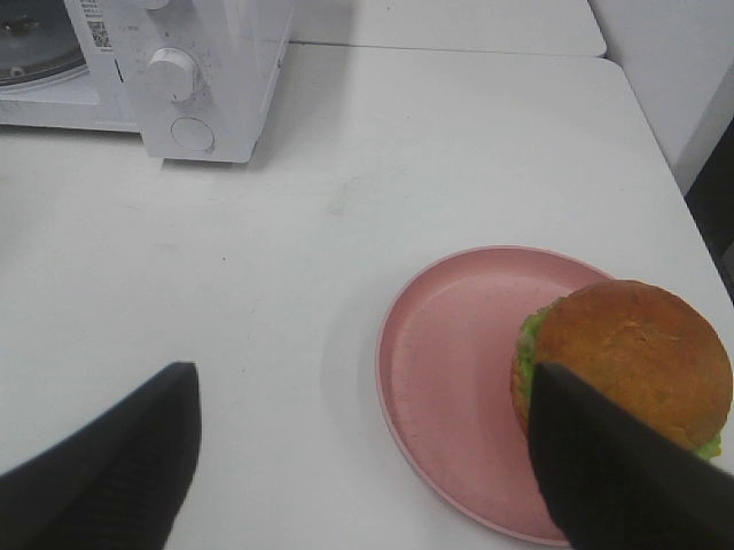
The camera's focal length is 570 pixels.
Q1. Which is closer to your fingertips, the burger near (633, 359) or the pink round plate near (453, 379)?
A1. The burger.

